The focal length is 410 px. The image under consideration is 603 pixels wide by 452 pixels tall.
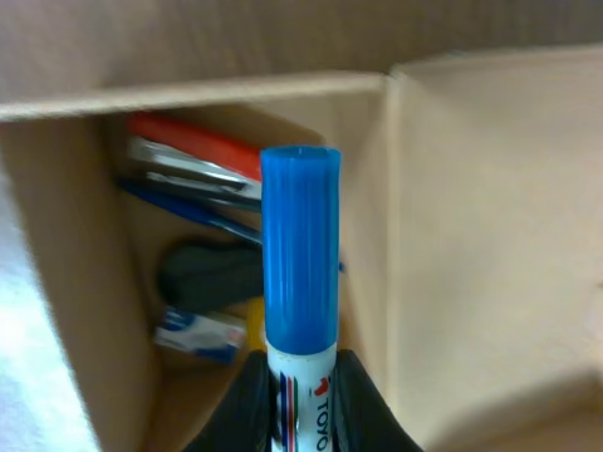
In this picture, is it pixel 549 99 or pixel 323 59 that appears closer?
pixel 549 99

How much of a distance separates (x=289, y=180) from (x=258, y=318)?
0.665 feet

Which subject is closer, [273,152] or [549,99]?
[273,152]

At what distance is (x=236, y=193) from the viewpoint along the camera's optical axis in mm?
230

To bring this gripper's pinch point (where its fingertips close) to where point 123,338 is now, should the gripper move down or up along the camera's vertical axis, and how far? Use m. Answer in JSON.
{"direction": "down", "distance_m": 0.027}

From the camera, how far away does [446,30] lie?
226mm

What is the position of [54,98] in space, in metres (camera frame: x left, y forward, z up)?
(0.133, 0.220, 0.069)

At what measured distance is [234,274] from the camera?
24.9cm

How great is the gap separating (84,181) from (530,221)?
20.3cm

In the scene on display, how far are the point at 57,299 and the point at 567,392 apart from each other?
0.253m

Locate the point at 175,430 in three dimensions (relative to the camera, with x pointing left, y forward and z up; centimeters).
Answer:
(7.4, 23.9, -12.0)

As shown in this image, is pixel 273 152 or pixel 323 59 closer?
pixel 273 152

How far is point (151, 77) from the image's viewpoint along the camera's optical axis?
0.221 m

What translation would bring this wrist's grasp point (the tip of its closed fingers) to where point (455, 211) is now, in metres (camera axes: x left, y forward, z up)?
(-0.060, 0.064, 0.040)

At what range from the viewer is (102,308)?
19.9cm

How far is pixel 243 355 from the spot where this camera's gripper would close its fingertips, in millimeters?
189

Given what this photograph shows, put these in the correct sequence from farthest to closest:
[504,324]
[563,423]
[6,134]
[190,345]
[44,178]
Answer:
1. [190,345]
2. [563,423]
3. [504,324]
4. [44,178]
5. [6,134]

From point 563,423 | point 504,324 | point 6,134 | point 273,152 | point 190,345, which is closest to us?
point 273,152

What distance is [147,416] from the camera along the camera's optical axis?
240mm

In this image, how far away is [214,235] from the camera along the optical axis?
0.251 m

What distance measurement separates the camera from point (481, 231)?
0.165 m

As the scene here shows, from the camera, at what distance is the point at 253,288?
25.4 cm

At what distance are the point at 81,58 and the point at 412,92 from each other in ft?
0.581

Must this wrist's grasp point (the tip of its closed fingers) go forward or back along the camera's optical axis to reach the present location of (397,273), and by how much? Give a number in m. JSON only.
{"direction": "forward", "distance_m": 0.067}

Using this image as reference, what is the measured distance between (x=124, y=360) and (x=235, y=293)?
2.80 inches

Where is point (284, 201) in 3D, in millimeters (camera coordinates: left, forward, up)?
(3, 72, 4)

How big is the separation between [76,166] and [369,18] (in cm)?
16.7
